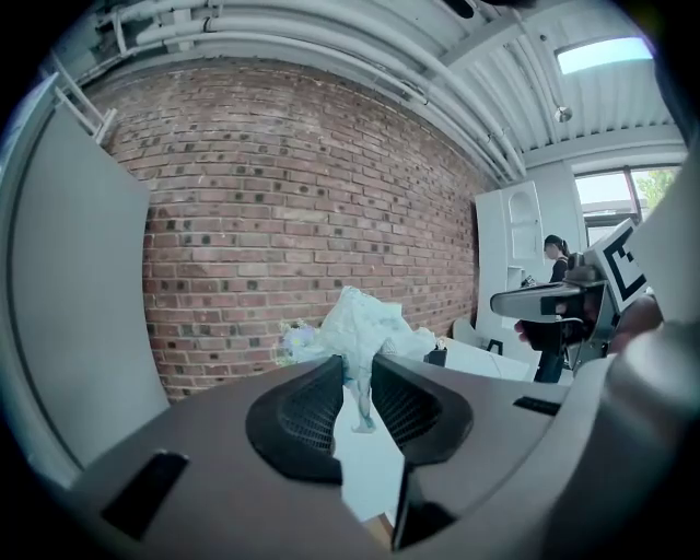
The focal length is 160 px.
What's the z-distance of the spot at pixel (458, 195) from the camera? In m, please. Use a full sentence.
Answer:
The distance from the camera to the spot at pixel (458, 195) is 1.219 m.
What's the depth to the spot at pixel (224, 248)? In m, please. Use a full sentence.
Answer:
The spot at pixel (224, 248) has a depth from the camera of 0.537 m.
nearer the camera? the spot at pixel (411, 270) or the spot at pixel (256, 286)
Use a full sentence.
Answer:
In the comparison between the spot at pixel (411, 270) and the spot at pixel (256, 286), the closer to the camera is the spot at pixel (256, 286).
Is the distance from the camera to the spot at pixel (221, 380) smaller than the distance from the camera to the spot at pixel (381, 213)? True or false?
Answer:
True
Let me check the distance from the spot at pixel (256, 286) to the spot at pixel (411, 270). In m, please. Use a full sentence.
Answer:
In the real scene, the spot at pixel (256, 286) and the spot at pixel (411, 270) are separated by 0.826 m, point to point.
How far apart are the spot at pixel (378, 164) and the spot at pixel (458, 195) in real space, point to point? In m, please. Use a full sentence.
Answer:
A string stretched from the spot at pixel (378, 164) to the spot at pixel (458, 195) would measure 0.879 m.
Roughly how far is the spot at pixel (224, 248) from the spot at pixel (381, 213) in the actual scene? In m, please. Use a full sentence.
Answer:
Between the spot at pixel (224, 248) and the spot at pixel (381, 213), the distance is 0.750 m.
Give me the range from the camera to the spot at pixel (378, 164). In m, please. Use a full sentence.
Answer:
The photo places the spot at pixel (378, 164) at a depth of 0.829 m.
